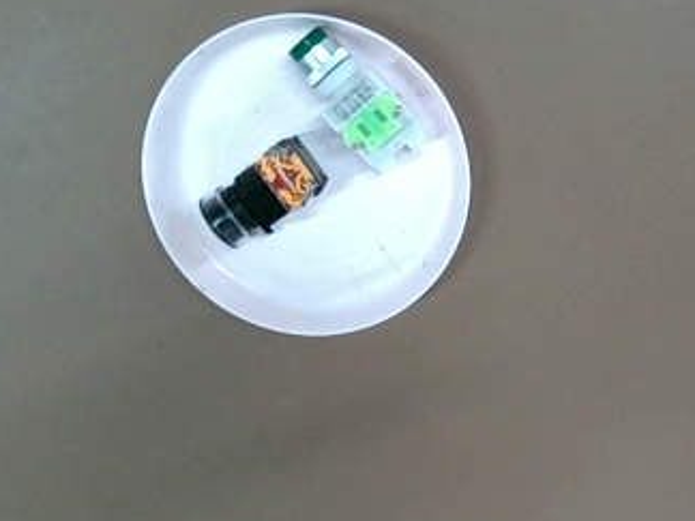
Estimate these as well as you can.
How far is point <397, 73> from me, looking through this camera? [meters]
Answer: About 0.470 meters from the camera.
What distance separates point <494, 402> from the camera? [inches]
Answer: Somewhere near 20.9 inches.
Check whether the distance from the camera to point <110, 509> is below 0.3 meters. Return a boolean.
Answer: false
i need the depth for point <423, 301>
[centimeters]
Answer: 51.5 centimeters from the camera.
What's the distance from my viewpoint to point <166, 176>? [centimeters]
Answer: Somewhere near 50.2 centimeters.
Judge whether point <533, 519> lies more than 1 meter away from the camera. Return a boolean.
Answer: false
